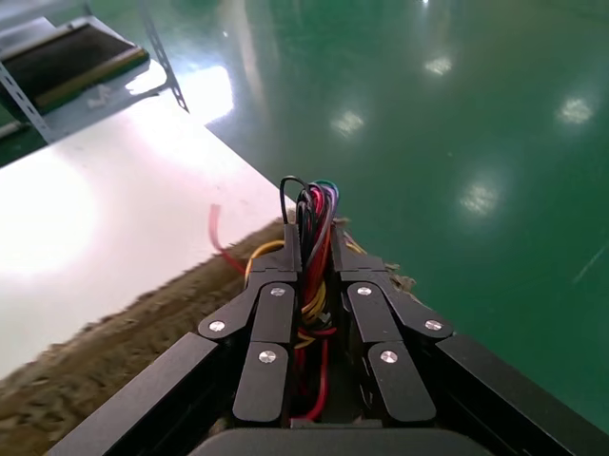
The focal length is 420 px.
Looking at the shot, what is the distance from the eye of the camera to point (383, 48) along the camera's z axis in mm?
2264

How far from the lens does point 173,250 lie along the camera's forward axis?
0.59 metres

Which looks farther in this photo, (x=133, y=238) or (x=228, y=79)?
(x=228, y=79)

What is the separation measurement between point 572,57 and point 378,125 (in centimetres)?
95.6

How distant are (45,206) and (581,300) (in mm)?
1354

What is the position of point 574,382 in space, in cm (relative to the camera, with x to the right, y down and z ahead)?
(68.0, 39.1, 106.3)

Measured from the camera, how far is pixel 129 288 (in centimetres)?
55.5

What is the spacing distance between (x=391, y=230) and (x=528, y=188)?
0.51 metres

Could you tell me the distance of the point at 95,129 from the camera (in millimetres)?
845

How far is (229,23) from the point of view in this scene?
2826 mm

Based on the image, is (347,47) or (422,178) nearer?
(422,178)

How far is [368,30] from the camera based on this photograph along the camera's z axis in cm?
243.5

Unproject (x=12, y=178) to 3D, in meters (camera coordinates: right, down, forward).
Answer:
(-0.558, -0.096, 0.766)

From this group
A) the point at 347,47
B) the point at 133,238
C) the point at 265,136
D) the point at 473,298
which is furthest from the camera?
the point at 347,47

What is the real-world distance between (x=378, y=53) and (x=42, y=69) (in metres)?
1.60

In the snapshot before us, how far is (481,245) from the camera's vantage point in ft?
4.48

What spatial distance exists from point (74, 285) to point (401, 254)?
1040mm

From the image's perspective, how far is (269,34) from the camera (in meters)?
2.62

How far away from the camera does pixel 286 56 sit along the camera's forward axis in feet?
7.84

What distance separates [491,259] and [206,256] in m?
1.05

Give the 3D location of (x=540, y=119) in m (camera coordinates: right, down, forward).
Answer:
(0.946, -0.436, 1.699)

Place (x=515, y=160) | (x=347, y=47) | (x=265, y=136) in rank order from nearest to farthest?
(x=515, y=160) < (x=265, y=136) < (x=347, y=47)

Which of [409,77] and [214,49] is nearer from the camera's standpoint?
[409,77]
